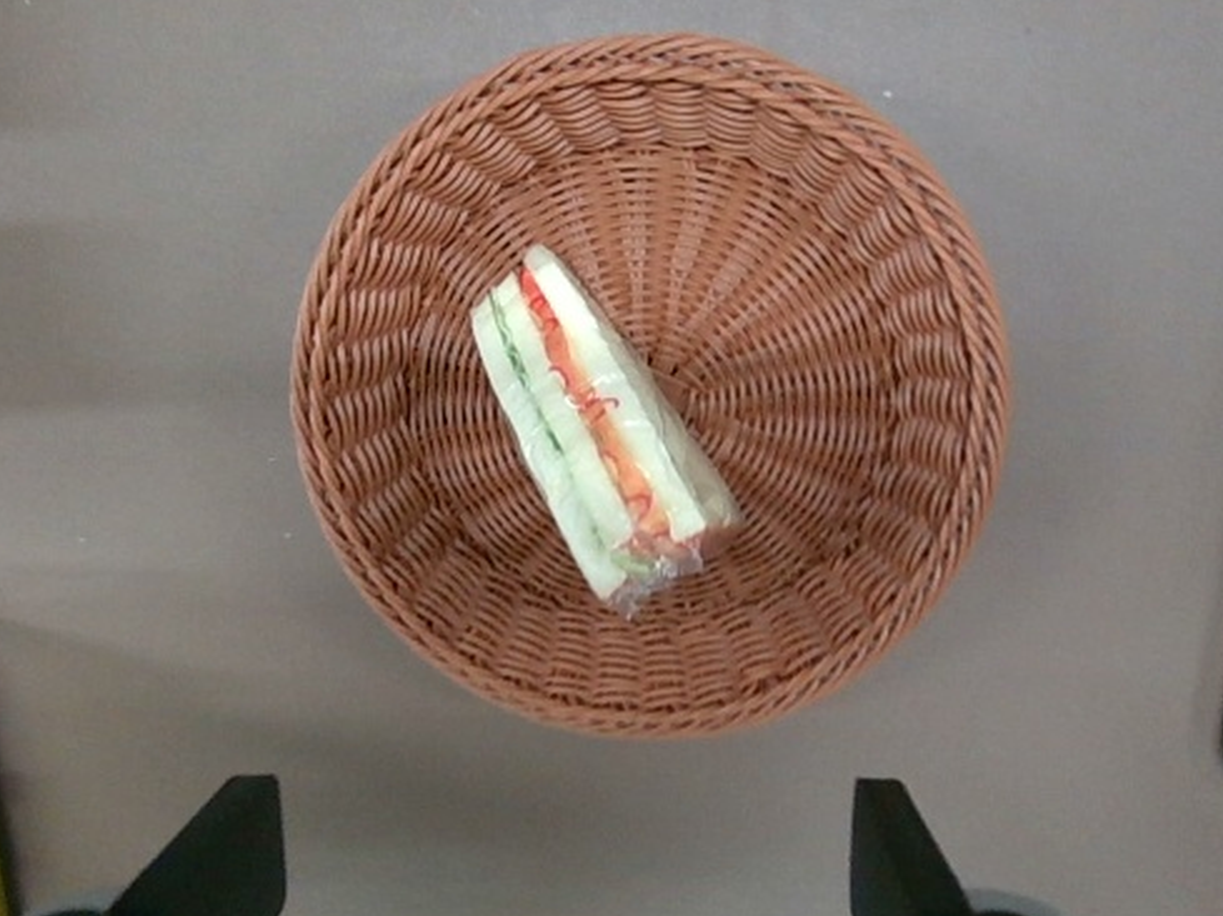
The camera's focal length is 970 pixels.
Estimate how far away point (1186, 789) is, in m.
0.503
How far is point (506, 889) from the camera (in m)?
0.534
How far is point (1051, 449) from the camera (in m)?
0.452
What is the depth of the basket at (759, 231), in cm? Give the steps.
Actual span ≈ 28.8 cm
Edges: (293, 385), (1004, 385)
Span in pixels = 1004 − 293 = 711 px
Distance from the camera = focal length × actual span / span in pixels = 970 × 28.8 / 711 = 39.3 cm
